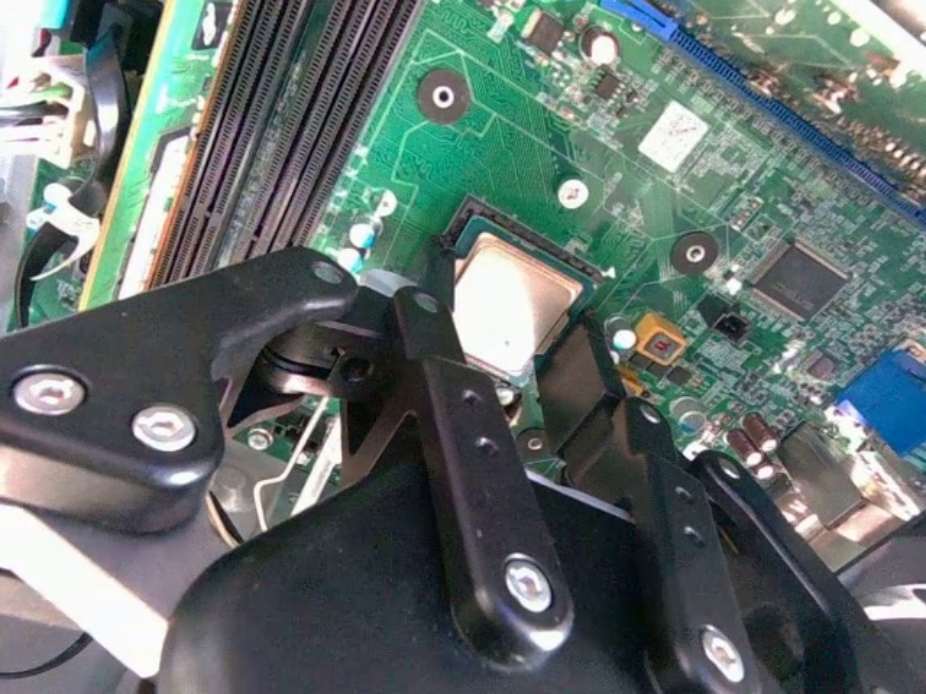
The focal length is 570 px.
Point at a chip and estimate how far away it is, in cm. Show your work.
Pixel: (799, 281)
Edges: (780, 308), (818, 255)
Size in pixels = √((818 − 780)² + (308 − 255)²) = 65 px
True size ≈ 1.6 cm
Depth = focal length × true size / size in pixels = 570 × 1.6 / 65 = 14.0 cm
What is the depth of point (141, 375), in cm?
6.9
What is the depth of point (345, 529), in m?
0.07
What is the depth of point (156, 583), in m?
0.06
